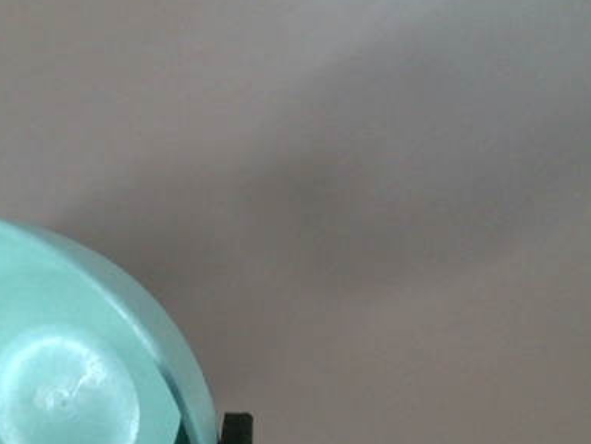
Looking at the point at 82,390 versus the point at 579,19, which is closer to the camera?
the point at 82,390

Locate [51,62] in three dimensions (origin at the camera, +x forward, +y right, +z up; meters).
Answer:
(0.326, -0.138, 0.090)

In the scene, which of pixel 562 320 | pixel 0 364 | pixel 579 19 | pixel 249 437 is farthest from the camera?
pixel 562 320

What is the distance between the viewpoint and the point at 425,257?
0.35m

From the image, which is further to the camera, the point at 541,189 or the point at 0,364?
the point at 541,189

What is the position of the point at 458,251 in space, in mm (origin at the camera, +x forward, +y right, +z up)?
(347, 93, -17)

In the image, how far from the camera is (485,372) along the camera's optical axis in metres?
0.36

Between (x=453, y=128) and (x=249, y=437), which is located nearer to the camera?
(x=249, y=437)

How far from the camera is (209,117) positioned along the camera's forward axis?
33.3 cm

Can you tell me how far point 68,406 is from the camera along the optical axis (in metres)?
0.19

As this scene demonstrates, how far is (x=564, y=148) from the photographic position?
1.096ft

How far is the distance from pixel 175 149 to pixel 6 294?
17.0 centimetres

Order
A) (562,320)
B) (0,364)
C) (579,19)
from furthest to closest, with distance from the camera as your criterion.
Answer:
(562,320)
(579,19)
(0,364)

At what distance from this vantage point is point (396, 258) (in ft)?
1.14

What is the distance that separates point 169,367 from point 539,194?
0.881 feet

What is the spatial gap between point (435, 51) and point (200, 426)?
25.4 cm

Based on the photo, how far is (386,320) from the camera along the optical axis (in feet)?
1.17

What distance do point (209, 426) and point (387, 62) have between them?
237 mm

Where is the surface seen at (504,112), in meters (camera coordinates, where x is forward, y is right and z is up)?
(0.331, 0.113, 0.059)

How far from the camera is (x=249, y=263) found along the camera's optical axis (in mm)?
350

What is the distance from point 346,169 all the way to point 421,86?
6.0 cm

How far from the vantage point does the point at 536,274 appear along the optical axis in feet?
1.15

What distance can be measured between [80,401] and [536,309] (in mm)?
265
